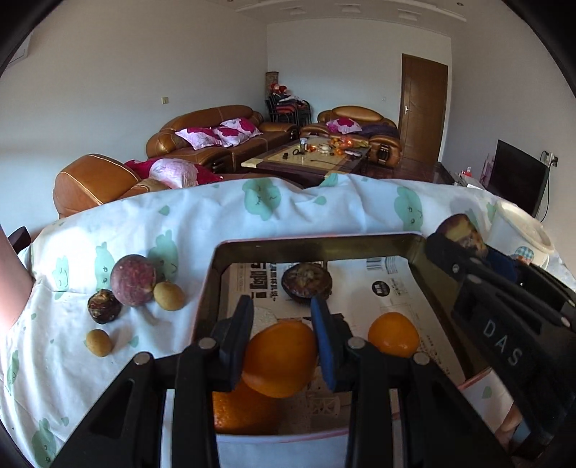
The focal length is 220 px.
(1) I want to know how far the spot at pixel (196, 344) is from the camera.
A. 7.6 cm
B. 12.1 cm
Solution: A. 7.6 cm
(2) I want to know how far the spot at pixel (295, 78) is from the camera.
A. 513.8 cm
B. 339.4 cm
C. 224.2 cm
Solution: B. 339.4 cm
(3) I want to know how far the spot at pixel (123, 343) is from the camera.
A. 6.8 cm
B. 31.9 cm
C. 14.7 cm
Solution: C. 14.7 cm
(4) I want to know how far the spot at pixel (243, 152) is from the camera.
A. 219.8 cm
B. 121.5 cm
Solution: A. 219.8 cm
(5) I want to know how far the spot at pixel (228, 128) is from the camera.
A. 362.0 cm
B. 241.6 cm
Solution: B. 241.6 cm
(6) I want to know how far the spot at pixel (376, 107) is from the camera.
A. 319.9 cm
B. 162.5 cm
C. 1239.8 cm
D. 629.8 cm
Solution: A. 319.9 cm
